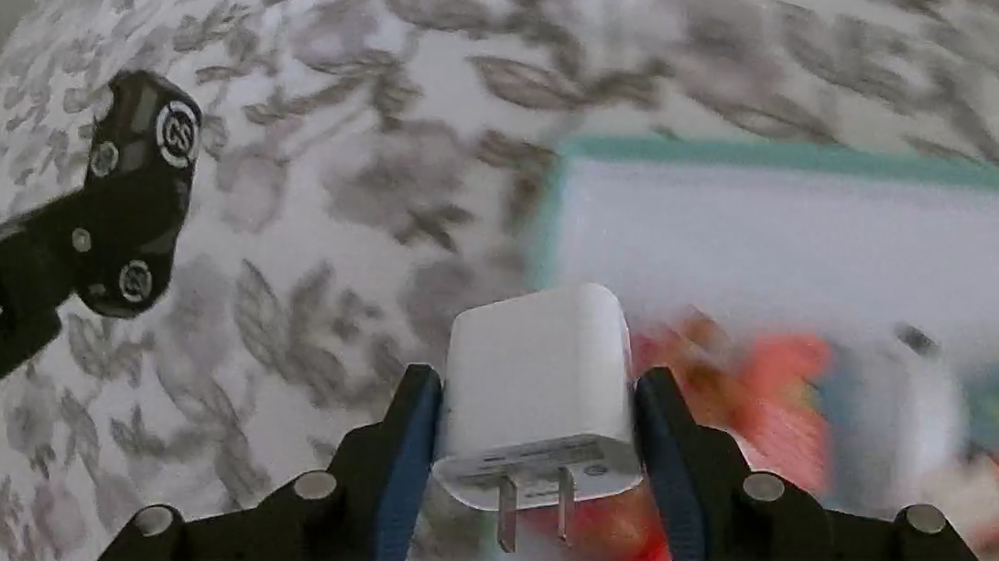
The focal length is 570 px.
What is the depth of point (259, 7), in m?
0.343
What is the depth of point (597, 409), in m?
0.102
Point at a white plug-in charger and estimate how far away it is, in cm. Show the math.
Position in the image: (536, 364)
Edge pixels: (440, 428), (632, 409)
Span in the image = sqrt((632 - 440)^2 + (428 - 409)^2) = 193 px
Actual span ≈ 3.8 cm
Depth = focal length * actual span / span in the image = 570 * 3.8 / 193 = 11.2 cm
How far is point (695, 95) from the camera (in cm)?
24.1
